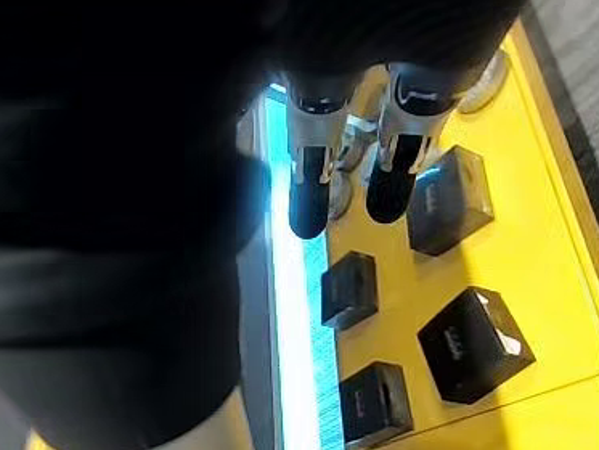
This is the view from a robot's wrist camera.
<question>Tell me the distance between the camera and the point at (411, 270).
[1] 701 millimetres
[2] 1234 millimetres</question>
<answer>1</answer>
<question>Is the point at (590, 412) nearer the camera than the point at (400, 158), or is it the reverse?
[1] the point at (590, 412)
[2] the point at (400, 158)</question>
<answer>2</answer>
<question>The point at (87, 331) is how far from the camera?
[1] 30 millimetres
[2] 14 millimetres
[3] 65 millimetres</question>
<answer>3</answer>
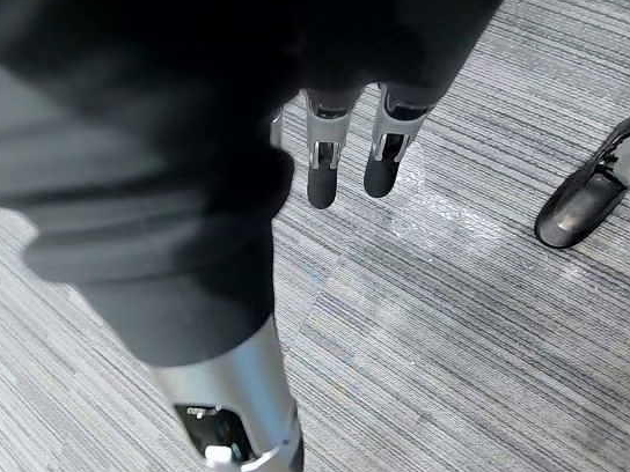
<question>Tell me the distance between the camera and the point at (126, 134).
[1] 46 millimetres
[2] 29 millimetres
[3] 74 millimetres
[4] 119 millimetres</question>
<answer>1</answer>
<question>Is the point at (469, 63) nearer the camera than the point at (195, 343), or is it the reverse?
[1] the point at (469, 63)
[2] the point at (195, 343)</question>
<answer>2</answer>
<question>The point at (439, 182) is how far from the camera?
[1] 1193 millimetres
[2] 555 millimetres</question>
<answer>2</answer>
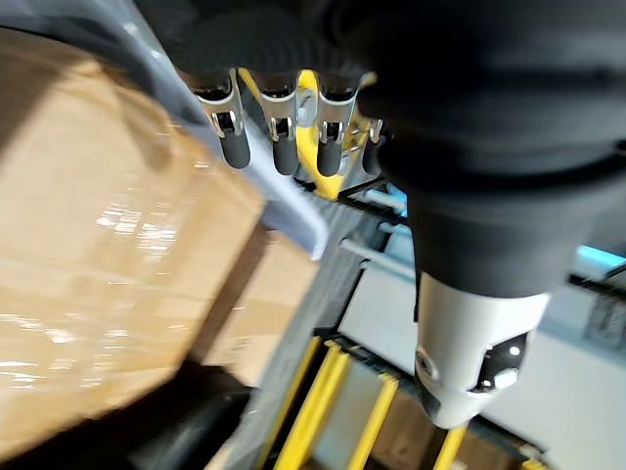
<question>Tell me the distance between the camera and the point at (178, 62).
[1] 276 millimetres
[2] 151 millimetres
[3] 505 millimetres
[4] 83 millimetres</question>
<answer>4</answer>
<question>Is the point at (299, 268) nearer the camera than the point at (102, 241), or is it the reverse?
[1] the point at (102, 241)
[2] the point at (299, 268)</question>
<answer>1</answer>
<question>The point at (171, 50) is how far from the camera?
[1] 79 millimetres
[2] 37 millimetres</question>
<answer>1</answer>
